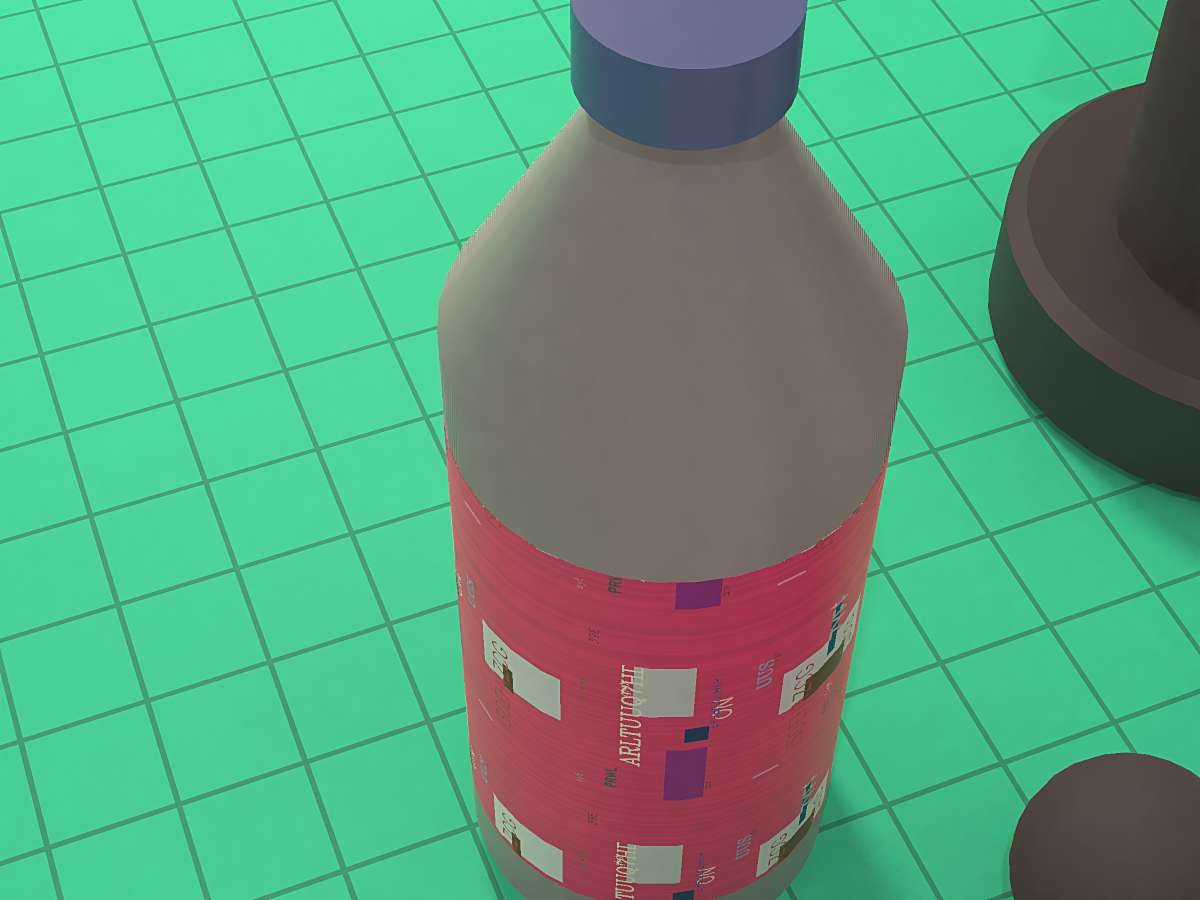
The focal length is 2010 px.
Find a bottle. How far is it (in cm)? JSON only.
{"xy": [665, 466], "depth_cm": 27.3}
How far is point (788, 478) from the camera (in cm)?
27.7
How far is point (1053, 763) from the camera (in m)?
0.404
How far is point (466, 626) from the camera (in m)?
0.338
